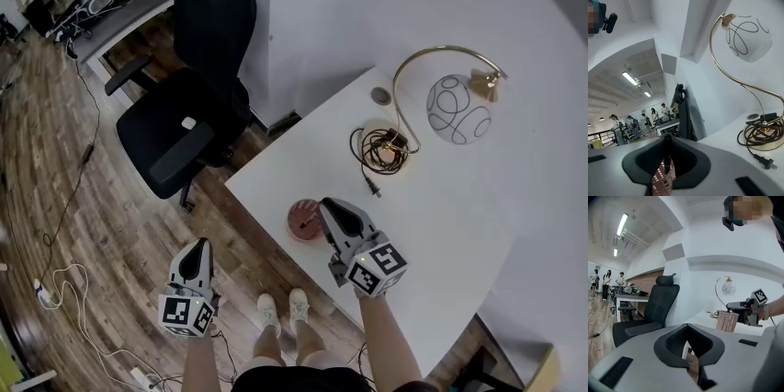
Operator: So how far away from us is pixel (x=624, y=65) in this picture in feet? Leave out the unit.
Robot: 6
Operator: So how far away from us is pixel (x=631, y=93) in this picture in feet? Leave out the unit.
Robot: 12
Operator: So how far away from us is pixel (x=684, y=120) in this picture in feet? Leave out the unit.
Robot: 2
